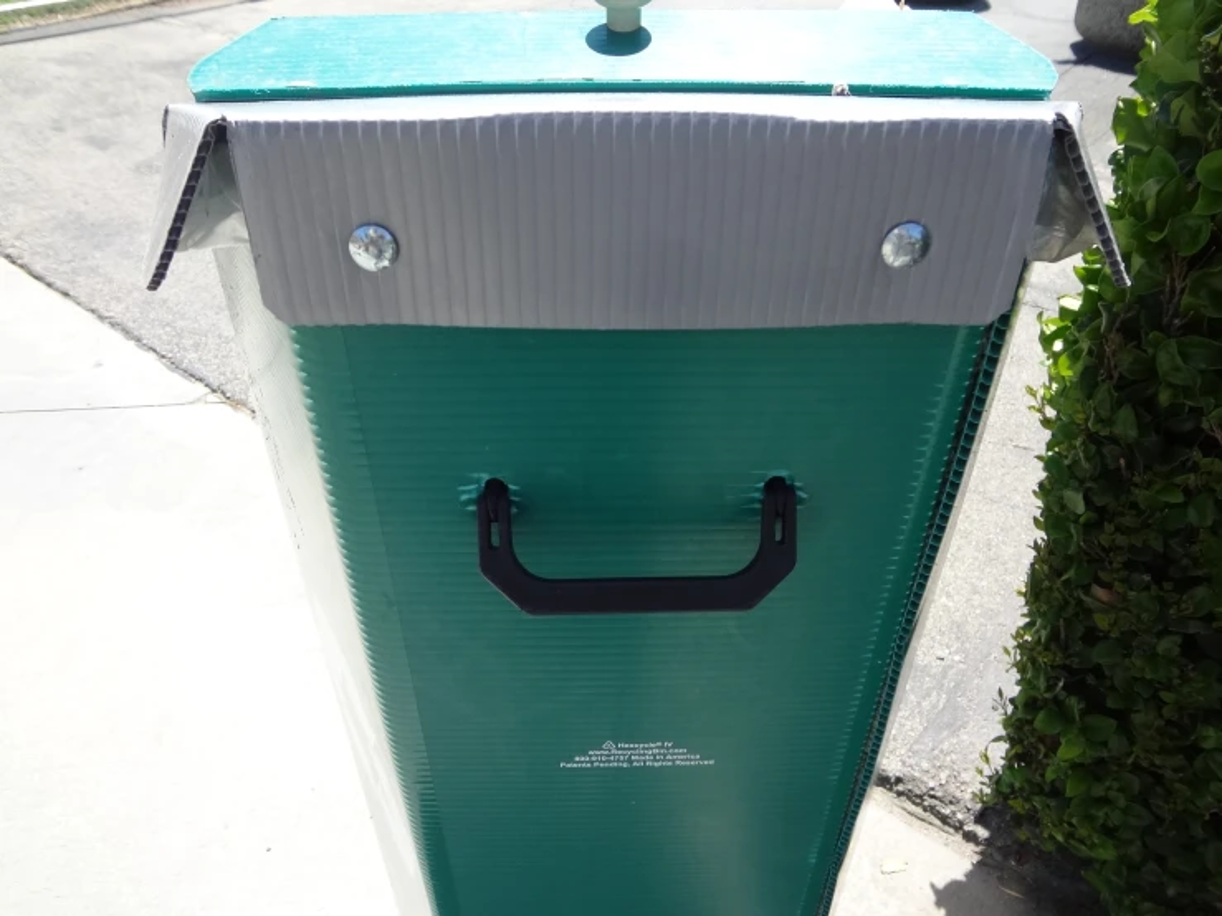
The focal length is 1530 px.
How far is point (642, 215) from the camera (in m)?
0.513
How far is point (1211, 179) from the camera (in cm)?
67.0
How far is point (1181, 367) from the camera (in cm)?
72.0
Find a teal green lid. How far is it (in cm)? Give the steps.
Position in the image: (627, 58)
Opposite edges: (197, 65), (1044, 58)
Apparent span = √((1044 - 197)² + (65 - 58)²) = 847 px
Real span ≈ 31.0 cm
Distance from the camera = focal length · real span / apparent span = 1530 · 31.0 / 847 = 56.0 cm
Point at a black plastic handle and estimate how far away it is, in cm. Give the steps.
Position in the image: (639, 591)
Opposite edges: (480, 571), (794, 564)
Apparent span = √((794 - 480)² + (571 - 564)²) = 314 px
Real span ≈ 11.9 cm
Distance from the camera = focal length · real span / apparent span = 1530 · 11.9 / 314 = 58.0 cm
